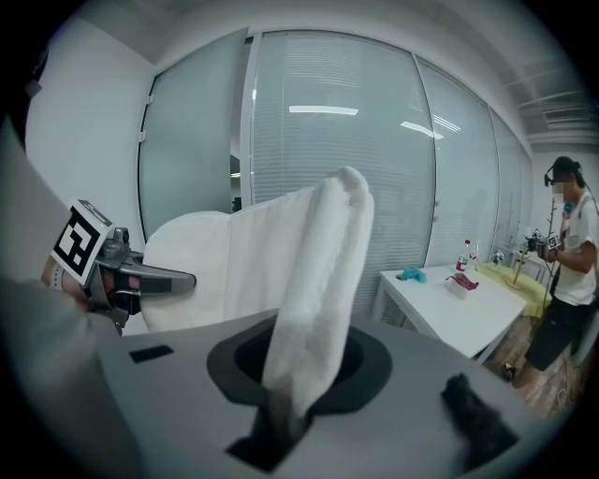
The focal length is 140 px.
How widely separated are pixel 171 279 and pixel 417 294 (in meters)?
0.84

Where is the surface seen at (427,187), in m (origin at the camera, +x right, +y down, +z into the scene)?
(0.763, -0.309, 0.654)

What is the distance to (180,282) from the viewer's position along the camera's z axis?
14.6cm

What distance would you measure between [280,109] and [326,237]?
859 mm

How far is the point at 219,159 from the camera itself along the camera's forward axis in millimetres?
571

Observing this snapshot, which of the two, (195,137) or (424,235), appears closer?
(195,137)

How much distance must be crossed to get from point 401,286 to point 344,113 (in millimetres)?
951

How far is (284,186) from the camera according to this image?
70.2cm

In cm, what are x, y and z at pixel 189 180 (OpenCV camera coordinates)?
(-58.3, -30.9, 59.9)

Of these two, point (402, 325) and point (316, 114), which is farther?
point (402, 325)

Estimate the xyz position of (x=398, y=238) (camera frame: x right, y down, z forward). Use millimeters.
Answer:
(580, -4, 742)

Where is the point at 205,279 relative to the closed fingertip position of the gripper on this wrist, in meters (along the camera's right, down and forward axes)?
(-0.124, 0.003, 0.063)

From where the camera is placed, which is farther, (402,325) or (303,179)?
(402,325)

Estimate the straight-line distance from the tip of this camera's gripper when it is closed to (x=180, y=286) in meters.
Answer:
0.16

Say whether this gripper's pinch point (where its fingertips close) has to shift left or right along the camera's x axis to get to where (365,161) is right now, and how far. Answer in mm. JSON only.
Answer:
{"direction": "right", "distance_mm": 347}

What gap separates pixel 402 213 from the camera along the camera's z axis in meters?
0.70

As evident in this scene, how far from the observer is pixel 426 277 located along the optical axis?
2.020 feet

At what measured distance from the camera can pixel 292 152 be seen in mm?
655

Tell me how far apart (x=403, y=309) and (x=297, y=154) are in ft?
2.97

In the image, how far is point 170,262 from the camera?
0.494ft

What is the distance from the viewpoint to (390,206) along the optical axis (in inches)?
27.60

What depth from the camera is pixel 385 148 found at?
0.62 meters

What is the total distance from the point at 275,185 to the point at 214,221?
568mm

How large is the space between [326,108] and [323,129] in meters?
0.13

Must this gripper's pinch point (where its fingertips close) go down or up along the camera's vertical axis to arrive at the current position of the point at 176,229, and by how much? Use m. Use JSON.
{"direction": "up", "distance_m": 0.066}

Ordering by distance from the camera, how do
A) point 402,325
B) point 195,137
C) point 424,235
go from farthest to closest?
1. point 402,325
2. point 424,235
3. point 195,137

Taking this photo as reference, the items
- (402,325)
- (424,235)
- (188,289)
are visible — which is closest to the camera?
(188,289)
